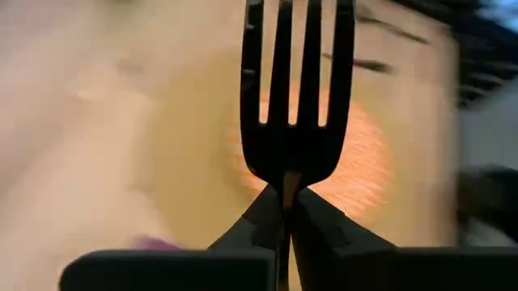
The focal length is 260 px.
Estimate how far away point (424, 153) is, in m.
0.430
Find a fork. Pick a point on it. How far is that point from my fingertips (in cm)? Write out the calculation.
Where the fingertips would meet: at (285, 194), depth ≈ 11.0 cm
Fork: at (290, 152), depth ≈ 9.9 cm
Ahead = object depth − fingertip depth = 9.9 − 11.0 = -1.1 cm
Right of the fingertips ≈ 0.1 cm
Down from the fingertips ≈ -1.8 cm
Total distance = √(ahead² + right² + down²) = √((-1.1)² + 0.1² + (-1.8)²) = 2.1 cm
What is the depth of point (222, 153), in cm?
34.1
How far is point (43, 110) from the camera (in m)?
0.311
